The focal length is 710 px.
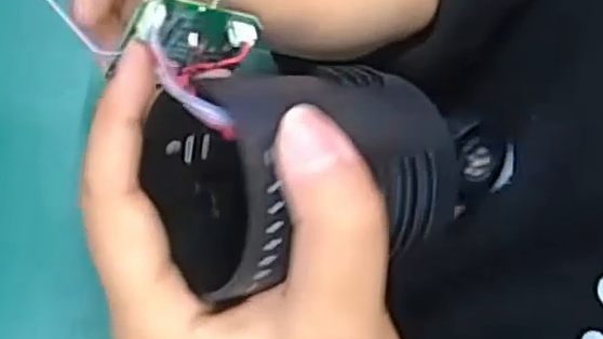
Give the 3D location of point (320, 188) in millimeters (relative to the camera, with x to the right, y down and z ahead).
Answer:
(3, 4, 156)

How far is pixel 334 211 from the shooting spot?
15.5 cm

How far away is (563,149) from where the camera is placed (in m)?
0.239

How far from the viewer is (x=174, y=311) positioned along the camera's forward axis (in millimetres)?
176

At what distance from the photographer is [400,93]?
203 millimetres

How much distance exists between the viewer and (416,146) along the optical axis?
0.624 ft

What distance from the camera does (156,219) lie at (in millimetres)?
179

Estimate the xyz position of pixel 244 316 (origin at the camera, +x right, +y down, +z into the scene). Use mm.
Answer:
(-14, 35, 177)

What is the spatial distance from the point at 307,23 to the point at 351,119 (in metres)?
0.037

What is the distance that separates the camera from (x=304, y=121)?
0.525ft

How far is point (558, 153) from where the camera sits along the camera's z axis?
0.789ft

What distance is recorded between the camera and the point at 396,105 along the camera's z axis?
19.9cm

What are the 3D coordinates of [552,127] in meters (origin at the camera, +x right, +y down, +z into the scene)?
(0.075, -0.014, 0.241)
